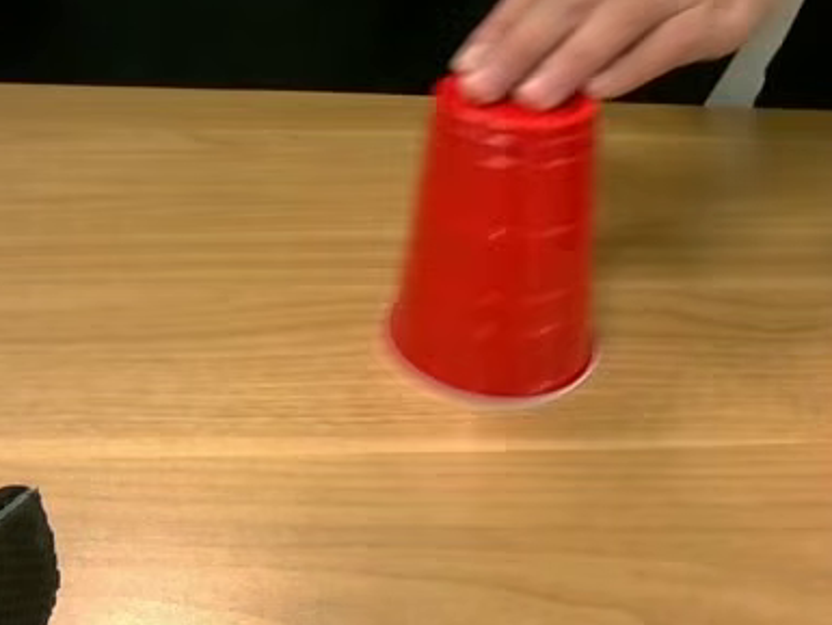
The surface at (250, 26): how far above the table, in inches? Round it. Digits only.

1

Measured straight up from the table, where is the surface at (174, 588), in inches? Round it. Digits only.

0

